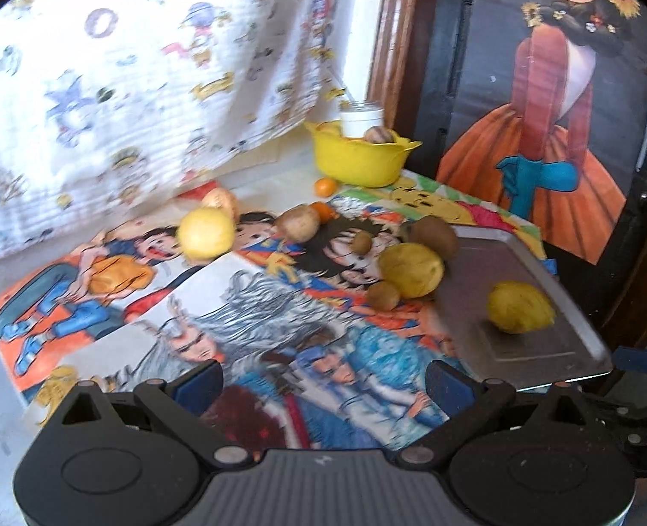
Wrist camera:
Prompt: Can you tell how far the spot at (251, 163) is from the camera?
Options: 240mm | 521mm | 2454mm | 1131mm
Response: 521mm

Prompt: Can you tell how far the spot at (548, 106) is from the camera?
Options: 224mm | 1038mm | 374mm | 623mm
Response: 623mm

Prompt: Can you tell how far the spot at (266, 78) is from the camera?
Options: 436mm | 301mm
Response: 436mm

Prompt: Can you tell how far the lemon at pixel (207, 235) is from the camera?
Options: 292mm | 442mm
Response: 292mm

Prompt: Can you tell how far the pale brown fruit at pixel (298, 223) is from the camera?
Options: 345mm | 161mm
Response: 345mm

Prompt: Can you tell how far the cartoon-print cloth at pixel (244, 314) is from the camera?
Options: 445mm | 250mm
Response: 250mm

